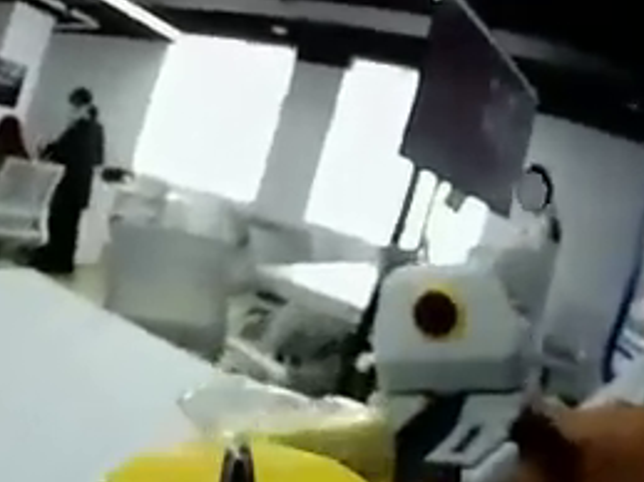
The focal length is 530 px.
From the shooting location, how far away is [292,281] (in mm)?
2353

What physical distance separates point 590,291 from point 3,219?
164.40 inches

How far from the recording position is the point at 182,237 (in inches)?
66.95

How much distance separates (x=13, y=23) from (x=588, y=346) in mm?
6343

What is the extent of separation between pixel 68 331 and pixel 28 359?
0.182 meters

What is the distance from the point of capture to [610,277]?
3.763 m

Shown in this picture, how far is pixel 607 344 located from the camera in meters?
3.644

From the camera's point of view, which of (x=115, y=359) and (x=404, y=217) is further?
(x=404, y=217)

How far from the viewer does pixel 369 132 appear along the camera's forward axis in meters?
4.692

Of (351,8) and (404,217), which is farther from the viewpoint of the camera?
(351,8)

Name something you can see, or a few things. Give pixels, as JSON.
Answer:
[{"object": "bag", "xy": [284, 413]}]

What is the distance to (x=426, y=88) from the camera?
930 millimetres

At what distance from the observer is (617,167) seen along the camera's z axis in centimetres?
385.4

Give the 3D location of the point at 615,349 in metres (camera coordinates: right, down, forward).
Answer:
(2.188, 0.828, 3.406)

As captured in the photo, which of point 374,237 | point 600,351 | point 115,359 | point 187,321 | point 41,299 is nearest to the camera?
point 115,359

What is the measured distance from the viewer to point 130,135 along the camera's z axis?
529.9 centimetres

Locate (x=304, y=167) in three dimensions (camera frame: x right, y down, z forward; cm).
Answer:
(-15.7, -67.3, 483.2)

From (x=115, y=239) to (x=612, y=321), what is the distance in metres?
3.720
